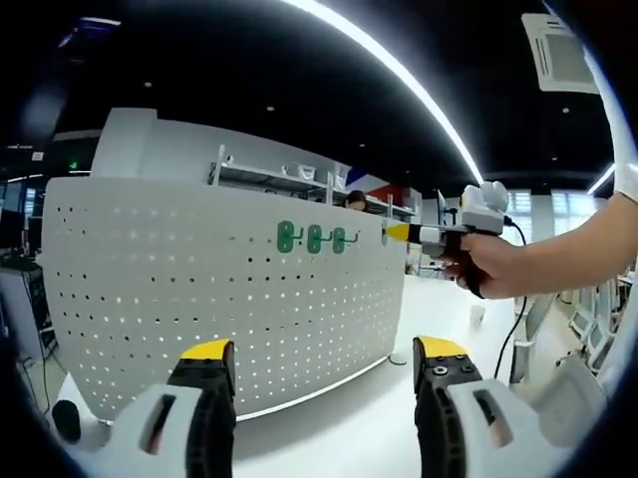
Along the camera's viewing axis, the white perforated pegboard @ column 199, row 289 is 223 millimetres out.
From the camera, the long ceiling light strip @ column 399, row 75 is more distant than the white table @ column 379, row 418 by 1117 millimetres.
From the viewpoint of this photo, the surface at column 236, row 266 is 254 millimetres away.
